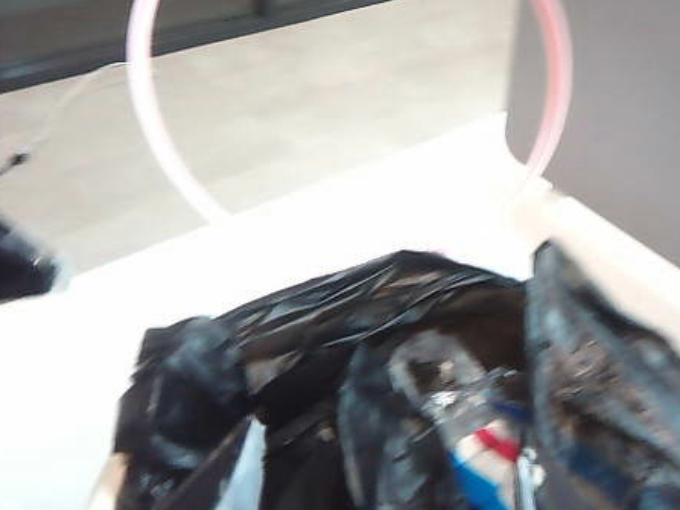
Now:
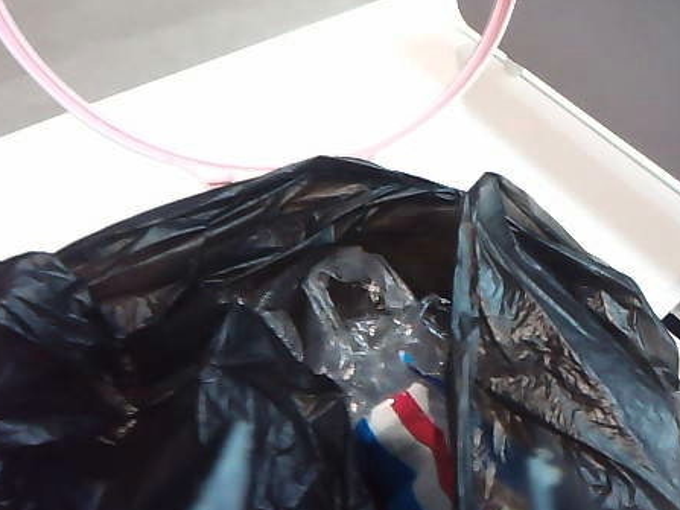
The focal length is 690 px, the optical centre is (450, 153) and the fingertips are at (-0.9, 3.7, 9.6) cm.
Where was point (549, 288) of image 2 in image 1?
[599, 329]
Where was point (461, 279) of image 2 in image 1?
[531, 315]
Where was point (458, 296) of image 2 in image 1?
[529, 327]
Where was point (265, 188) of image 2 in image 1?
[363, 274]
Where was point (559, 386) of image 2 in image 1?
[611, 394]
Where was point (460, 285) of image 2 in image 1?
[530, 320]
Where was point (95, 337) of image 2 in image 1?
[239, 386]
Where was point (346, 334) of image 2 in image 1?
[426, 401]
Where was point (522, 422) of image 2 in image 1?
[585, 424]
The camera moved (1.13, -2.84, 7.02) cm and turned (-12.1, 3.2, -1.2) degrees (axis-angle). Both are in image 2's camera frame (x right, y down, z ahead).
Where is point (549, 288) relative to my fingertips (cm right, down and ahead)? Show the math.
Same point in image 1: (599, 329)
Lens distortion: small
Corrected for the turn = (599, 329) rotated by (12.1, -3.2, 1.2) degrees = (553, 181)
Disparity in y = 181 - 288 = -107 px
Pixels from centre = 181 - 153 = 28 px
Depth = (focal length * move down - pixels from centre * move ahead) / disparity = (690 * (-2.84) - 28 * 7.02) / (-107) = (-1959.6 - 196.56) / (-107) = -2156.16 / (-107) = 20.2 cm
Right of the camera = (x - centre x) * depth / focal length = (549 - 450) * 20.2 / 690 = 2.9 cm
Down from the camera = (y - centre y) * depth / focal length = (288 - 153) * 20.2 / 690 = 4.0 cm
Offset = (right, down, depth) - fingertips = (2.9, 4.0, 20.2) - (-0.9, 3.7, 9.6) = (3.8, 0.3, 10.6) cm
If I closed now, would that point be between the fingertips? no
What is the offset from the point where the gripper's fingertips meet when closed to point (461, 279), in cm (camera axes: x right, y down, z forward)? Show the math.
Same point in image 1: (531, 315)
Lens distortion: small
Corrected for the turn = (531, 315) rotated by (12.1, -3.2, 1.2) degrees = (489, 167)
Disparity in y = 167 - 279 = -112 px
Pixels from centre = 167 - 153 = 14 px
Depth = (focal length * move down - pixels from centre * move ahead) / disparity = (690 * (-2.84) - 14 * 7.02) / (-112) = (-1959.6 - 98.28) / (-112) = -2057.88 / (-112) = 18.4 cm
Right of the camera = (x - centre x) * depth / focal length = (461 - 450) * 18.4 / 690 = 0.3 cm
Down from the camera = (y - centre y) * depth / focal length = (279 - 153) * 18.4 / 690 = 3.4 cm
Offset = (right, down, depth) - fingertips = (0.3, 3.4, 18.4) - (-0.9, 3.7, 9.6) = (1.2, -0.3, 8.8) cm
If I closed now, would that point be between the fingertips? no
